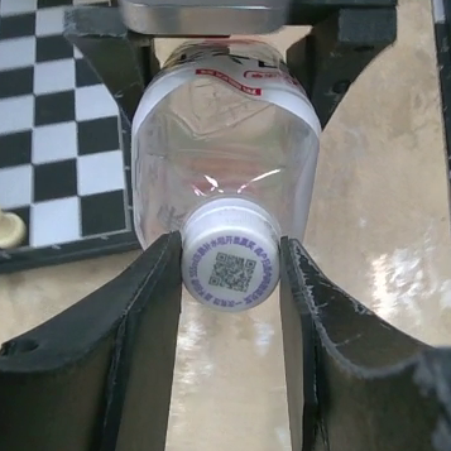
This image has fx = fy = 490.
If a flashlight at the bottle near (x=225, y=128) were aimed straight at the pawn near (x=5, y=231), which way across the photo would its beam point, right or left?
left
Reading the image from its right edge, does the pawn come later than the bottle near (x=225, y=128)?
yes
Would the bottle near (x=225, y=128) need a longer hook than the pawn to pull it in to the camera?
no
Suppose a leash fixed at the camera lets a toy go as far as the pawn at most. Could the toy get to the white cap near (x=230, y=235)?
yes
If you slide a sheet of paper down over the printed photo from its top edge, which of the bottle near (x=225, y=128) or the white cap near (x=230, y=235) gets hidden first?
the bottle
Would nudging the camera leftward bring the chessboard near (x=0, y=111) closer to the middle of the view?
yes
